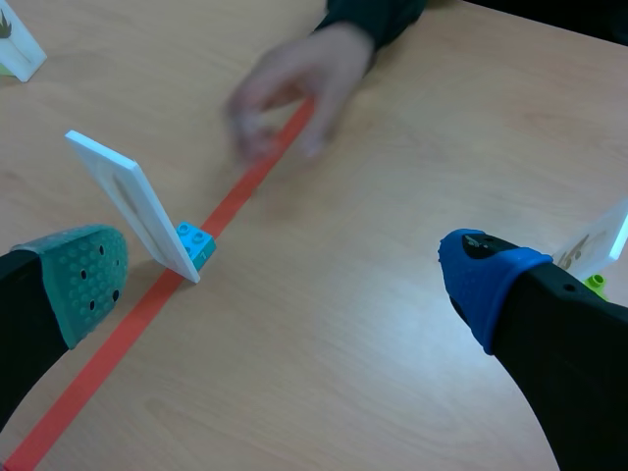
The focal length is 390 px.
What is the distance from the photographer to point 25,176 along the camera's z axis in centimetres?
38.6

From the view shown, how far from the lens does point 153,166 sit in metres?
0.395

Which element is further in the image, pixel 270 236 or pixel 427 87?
pixel 427 87

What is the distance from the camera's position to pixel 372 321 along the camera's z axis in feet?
1.034

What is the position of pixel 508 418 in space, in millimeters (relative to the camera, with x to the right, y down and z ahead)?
(139, 136, 279)

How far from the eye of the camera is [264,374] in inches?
11.61

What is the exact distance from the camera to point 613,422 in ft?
0.201

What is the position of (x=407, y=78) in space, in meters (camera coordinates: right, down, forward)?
(0.106, -0.189, 0.464)

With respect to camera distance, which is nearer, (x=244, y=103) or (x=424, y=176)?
(x=244, y=103)

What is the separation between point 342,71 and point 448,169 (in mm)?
152

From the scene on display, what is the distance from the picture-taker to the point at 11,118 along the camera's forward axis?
425 mm

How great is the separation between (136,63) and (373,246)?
0.379 m

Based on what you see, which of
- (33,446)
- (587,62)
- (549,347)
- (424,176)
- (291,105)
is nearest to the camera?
(549,347)

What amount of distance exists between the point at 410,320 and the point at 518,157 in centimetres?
22.1

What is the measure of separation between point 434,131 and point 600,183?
175 millimetres

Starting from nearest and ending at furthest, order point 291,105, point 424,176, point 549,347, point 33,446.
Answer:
1. point 549,347
2. point 33,446
3. point 424,176
4. point 291,105

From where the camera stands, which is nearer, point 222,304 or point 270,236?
point 222,304

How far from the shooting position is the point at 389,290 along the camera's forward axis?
32.8cm

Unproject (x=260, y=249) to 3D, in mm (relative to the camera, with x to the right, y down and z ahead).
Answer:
(-54, 14, 348)

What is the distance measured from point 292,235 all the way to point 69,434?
0.227 m

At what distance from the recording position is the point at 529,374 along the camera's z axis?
0.082m

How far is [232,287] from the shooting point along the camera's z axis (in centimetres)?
33.0

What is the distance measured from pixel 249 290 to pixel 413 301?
13.9 centimetres
